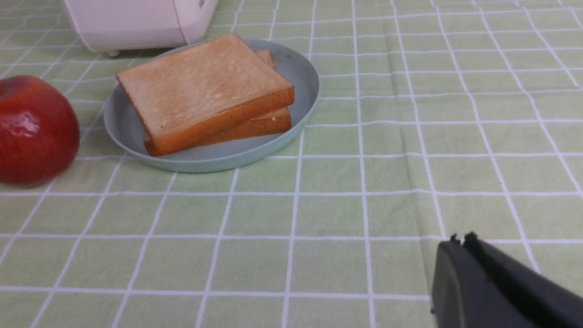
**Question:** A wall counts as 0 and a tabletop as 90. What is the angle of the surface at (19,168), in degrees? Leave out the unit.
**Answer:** 7

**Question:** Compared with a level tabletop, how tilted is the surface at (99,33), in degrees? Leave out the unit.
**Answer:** 81

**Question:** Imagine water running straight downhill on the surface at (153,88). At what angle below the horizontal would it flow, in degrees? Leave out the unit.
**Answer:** 0

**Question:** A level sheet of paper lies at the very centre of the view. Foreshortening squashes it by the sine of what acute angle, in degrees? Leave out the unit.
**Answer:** 43

